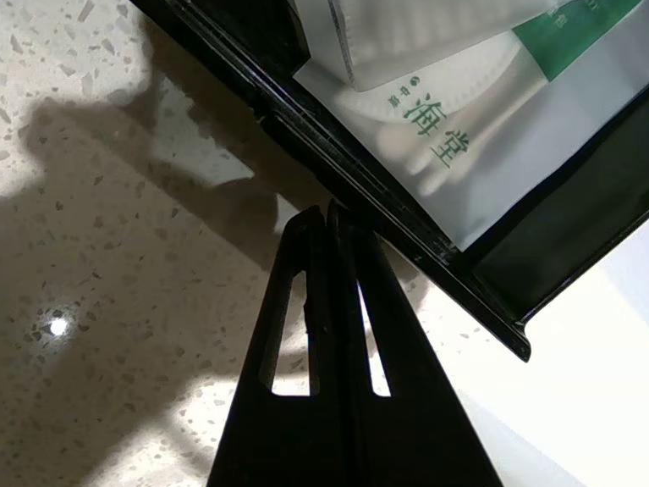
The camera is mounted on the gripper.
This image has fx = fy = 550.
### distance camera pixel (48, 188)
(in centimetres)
~15.7 cm.

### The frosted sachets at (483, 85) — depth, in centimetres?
~13.8 cm.

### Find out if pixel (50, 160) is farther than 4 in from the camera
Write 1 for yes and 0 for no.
1

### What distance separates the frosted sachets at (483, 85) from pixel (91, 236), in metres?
~0.119 m.

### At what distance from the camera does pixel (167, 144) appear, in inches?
~6.3 in.

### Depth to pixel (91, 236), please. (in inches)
~6.5 in.

